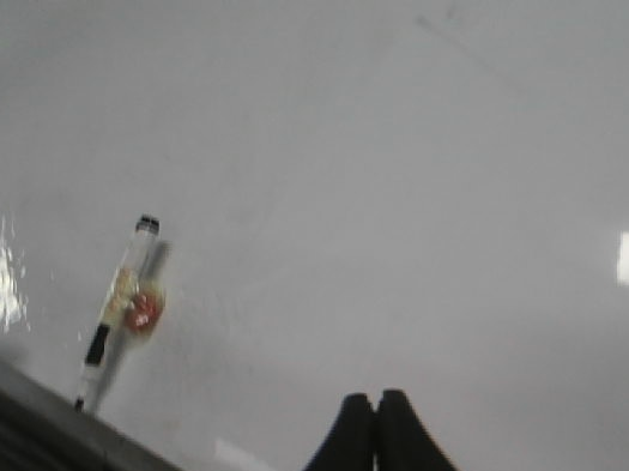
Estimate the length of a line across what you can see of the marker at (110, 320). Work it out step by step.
Real size ≈ 14.4 cm
Edge pixels: (77, 410), (151, 216)
Apparent size = √((151 − 77)² + (410 − 216)²) = 208 px
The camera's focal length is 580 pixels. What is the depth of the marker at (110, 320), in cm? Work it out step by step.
Depth = focal length × real size ÷ apparent size = 580 × 14.4 ÷ 208 = 40.2 cm
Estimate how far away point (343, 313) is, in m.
0.342
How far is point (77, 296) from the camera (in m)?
0.450
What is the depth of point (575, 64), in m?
0.339
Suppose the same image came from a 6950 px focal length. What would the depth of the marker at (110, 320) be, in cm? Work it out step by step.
Depth = focal length × real size ÷ apparent size = 6950 × 14.4 ÷ 208 = 481.2 cm
